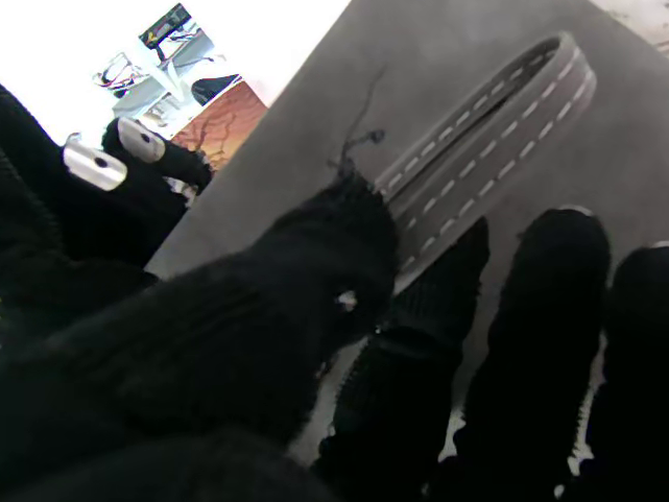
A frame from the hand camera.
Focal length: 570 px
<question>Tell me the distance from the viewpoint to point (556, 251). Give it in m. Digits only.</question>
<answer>0.11</answer>
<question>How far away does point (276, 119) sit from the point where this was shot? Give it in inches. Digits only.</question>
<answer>6</answer>
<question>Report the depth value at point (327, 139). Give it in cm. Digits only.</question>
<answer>15</answer>
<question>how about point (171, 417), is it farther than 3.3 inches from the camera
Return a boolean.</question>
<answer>false</answer>
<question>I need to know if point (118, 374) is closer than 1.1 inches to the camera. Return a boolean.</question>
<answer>false</answer>
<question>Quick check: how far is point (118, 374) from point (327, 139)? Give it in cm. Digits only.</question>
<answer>10</answer>
